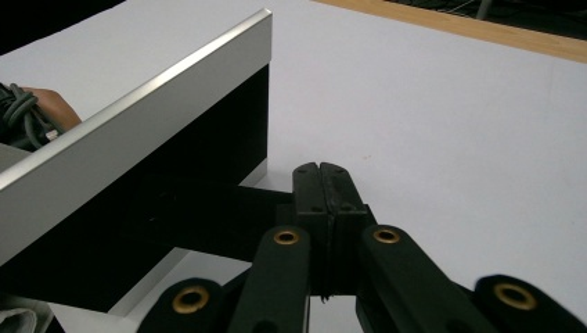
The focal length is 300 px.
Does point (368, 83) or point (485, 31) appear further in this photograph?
point (485, 31)

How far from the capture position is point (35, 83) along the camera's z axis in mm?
418

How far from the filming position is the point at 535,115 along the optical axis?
30.0 centimetres

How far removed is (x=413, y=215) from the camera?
0.24m

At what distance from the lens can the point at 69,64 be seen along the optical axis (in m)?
0.45

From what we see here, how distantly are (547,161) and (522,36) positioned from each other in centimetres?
24.4

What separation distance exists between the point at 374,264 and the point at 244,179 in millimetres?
190

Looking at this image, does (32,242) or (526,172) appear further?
(526,172)

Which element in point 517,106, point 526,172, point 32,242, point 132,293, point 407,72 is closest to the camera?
point 32,242

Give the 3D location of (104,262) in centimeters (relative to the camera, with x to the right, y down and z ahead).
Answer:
(-10.2, 5.2, 16.1)

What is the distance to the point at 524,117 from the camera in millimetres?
300

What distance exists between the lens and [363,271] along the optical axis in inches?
2.86

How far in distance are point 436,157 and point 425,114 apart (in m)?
0.06

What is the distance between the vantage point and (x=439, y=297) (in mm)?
52

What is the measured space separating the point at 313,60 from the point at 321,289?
35.6cm

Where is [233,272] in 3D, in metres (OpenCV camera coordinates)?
(-0.045, 0.079, 0.225)

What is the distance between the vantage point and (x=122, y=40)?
47.8cm
